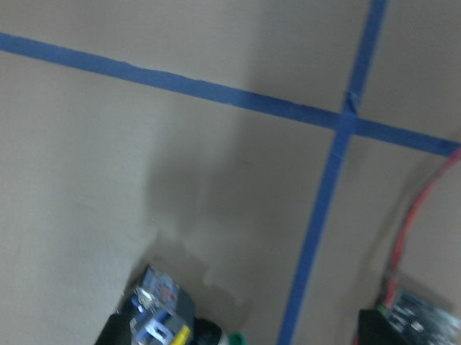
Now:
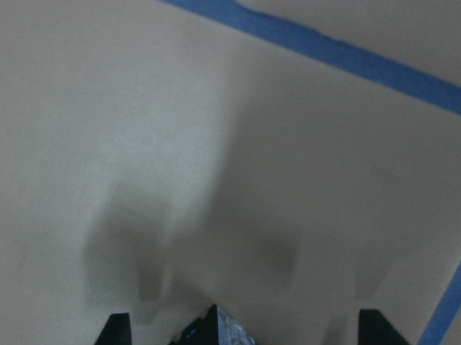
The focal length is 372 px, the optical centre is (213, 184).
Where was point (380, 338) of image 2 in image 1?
on the gripper
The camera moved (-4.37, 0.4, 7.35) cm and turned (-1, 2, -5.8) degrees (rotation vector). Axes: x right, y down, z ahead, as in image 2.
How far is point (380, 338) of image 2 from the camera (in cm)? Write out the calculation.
In image 1: it moves with the camera, so can't triangulate
Estimated depth ≈ 12.5 cm
